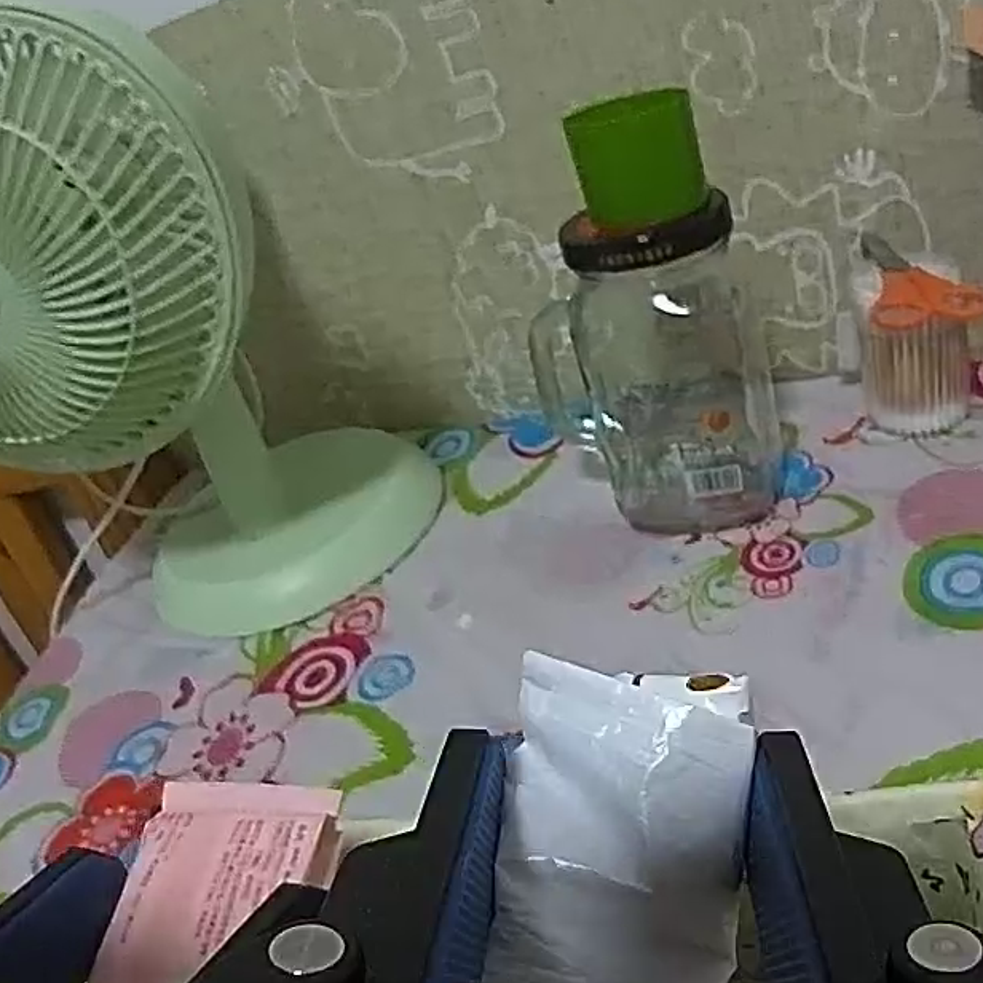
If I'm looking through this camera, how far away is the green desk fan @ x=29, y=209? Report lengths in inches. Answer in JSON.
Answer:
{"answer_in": 11.6}
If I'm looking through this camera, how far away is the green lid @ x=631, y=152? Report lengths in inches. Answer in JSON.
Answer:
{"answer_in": 14.1}
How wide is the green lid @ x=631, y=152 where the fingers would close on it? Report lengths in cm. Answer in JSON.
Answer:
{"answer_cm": 4.8}
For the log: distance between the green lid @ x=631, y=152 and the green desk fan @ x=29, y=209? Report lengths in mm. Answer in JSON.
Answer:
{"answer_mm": 227}
